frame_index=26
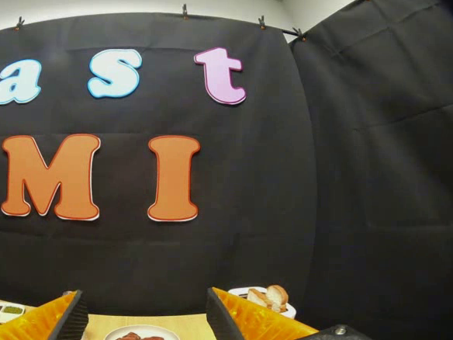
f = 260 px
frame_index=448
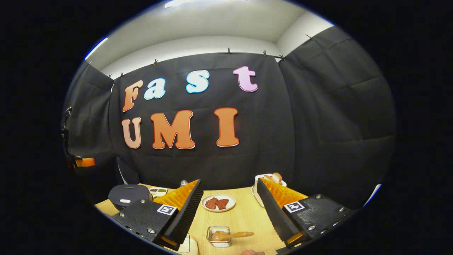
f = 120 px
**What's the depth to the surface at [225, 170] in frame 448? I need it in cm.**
79.0

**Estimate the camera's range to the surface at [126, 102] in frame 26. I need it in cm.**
75.2

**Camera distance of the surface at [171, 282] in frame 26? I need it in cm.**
74.5

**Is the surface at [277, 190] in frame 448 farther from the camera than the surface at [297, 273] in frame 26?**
No

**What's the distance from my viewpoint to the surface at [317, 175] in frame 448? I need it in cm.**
53.6

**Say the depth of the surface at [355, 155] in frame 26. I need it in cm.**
79.0

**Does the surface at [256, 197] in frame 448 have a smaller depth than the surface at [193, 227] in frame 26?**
Yes

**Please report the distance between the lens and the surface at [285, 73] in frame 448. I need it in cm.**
84.8

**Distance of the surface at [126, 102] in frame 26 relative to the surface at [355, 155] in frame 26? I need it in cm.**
80.9

